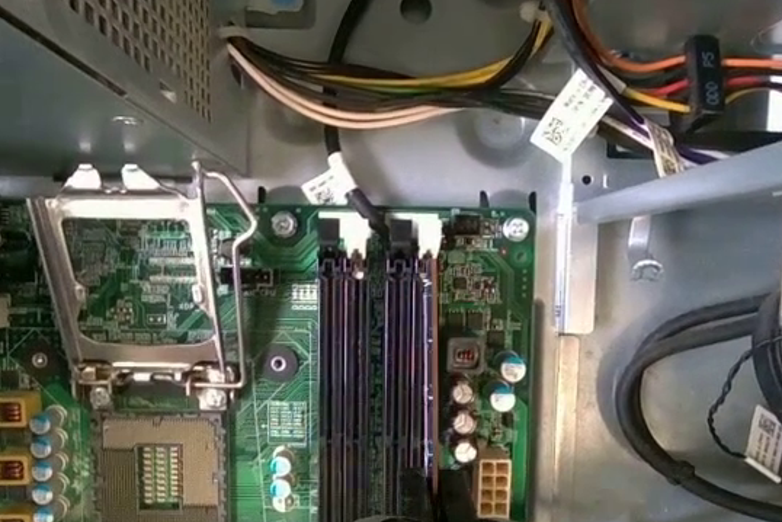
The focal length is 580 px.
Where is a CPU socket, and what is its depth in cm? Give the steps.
Pixel: (162, 479)
Edges: (96, 479), (224, 477)
Span in pixels = sqrt((224 - 96)^2 + (479 - 477)^2) = 128 px
Real span ≈ 4.0 cm
Depth = focal length * real span / span in pixels = 580 * 4.0 / 128 = 18.1 cm
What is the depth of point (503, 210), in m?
0.180
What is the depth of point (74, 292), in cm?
16.4
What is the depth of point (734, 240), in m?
0.194
